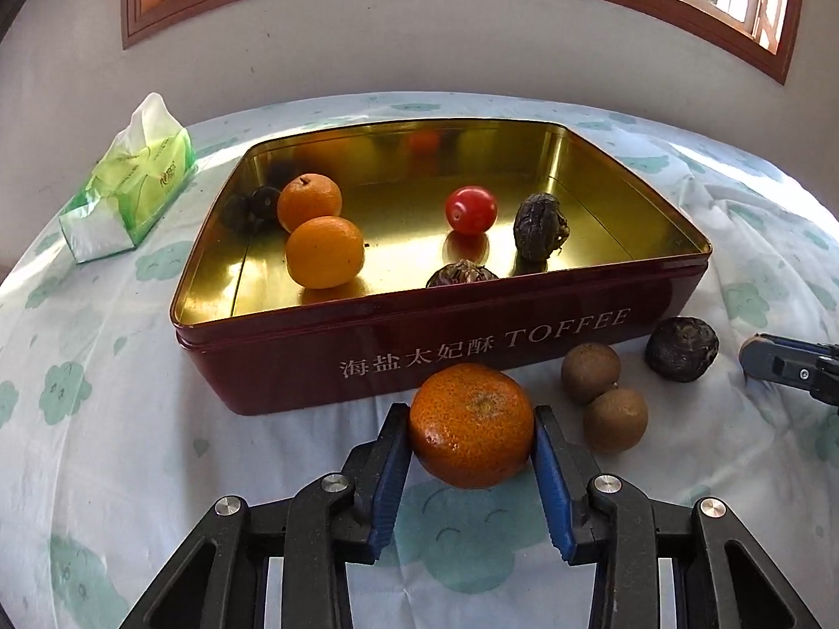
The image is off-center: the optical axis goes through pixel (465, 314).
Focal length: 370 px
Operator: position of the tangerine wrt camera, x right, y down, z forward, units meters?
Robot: (0.001, 0.034, 0.100)
